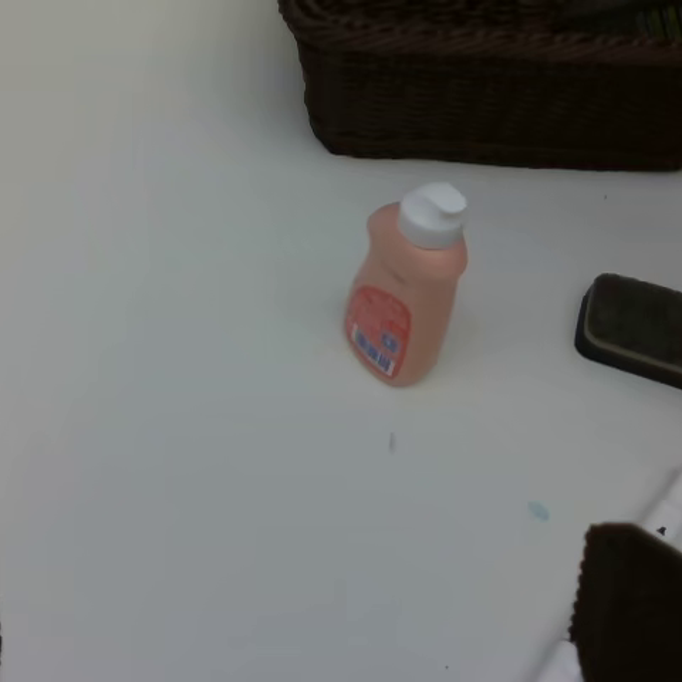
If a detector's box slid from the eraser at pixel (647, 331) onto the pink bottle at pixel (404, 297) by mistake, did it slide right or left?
left

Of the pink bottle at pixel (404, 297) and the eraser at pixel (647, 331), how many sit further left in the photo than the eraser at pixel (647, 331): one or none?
one

